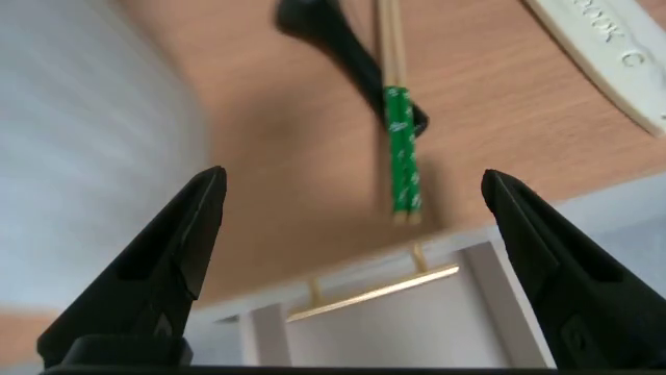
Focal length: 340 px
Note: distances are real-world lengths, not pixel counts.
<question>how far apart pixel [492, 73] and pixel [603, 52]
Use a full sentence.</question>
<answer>A string stretched from pixel [492, 73] to pixel [603, 52] would measure 55 mm.</answer>
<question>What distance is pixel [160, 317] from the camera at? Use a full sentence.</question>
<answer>The depth at pixel [160, 317] is 80 mm.</answer>
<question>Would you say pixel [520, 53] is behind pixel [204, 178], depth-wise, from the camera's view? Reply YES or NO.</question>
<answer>YES.</answer>
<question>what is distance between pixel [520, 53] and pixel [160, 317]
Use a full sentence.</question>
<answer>In the real scene, pixel [520, 53] and pixel [160, 317] are separated by 223 mm, point to point.</answer>
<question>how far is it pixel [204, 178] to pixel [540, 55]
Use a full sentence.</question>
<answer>The Euclidean distance from pixel [204, 178] to pixel [540, 55] measures 198 mm.</answer>
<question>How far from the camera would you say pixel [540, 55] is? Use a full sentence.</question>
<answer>From the viewpoint of this photo, pixel [540, 55] is 196 mm away.</answer>
